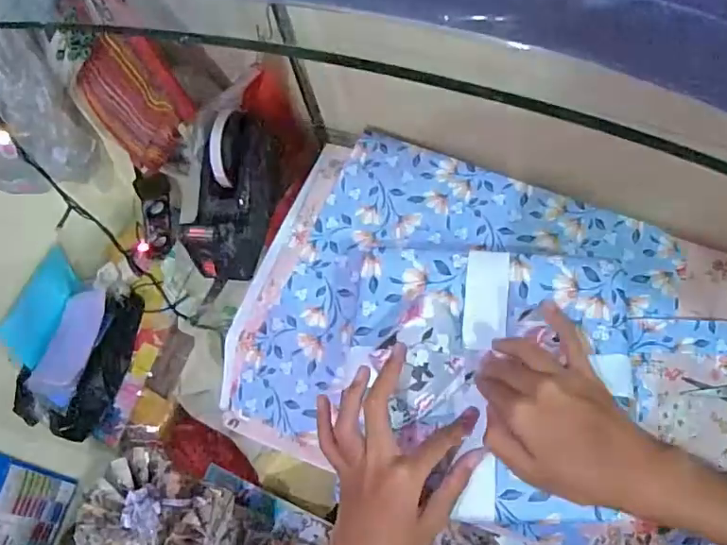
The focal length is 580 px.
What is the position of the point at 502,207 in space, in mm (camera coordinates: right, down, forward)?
(139, -66, 571)

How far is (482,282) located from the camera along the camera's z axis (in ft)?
1.483

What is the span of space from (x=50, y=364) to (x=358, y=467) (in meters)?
0.923

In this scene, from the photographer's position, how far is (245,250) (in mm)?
583

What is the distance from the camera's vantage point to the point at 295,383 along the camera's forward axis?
539mm

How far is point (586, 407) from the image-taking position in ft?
1.046

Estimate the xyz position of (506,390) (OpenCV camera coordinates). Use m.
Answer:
(0.093, 0.077, 0.367)

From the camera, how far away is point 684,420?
0.455 meters

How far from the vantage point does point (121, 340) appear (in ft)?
3.477

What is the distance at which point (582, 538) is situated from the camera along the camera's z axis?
0.446 metres

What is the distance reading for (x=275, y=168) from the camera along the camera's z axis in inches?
23.98

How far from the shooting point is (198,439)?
4.331 feet

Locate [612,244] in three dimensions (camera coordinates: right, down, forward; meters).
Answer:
(0.240, -0.029, 0.529)
